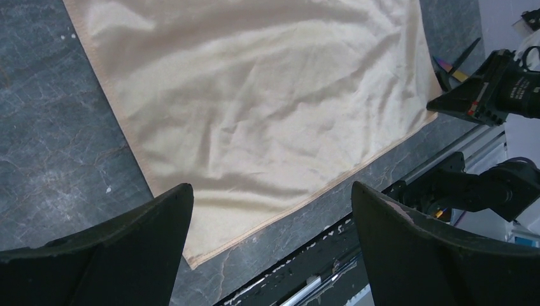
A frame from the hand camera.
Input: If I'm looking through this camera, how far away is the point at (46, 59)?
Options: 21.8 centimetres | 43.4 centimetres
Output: 21.8 centimetres
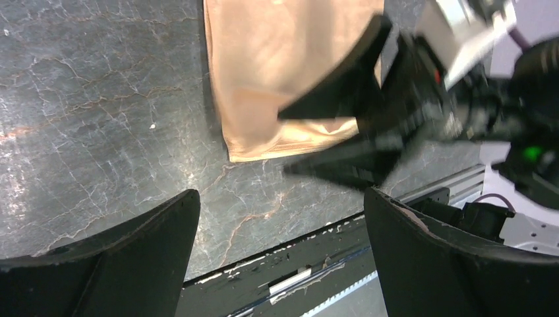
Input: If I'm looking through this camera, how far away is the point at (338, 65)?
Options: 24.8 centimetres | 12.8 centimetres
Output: 24.8 centimetres
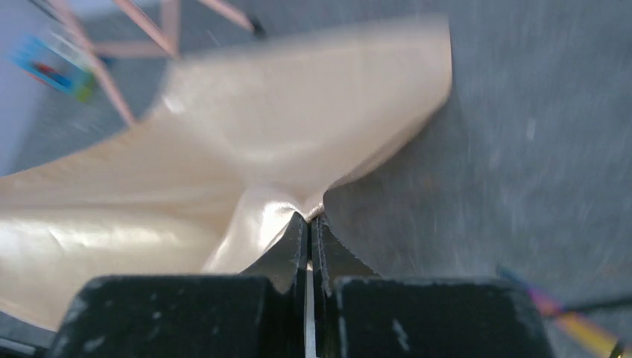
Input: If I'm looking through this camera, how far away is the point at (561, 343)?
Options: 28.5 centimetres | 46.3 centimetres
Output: 28.5 centimetres
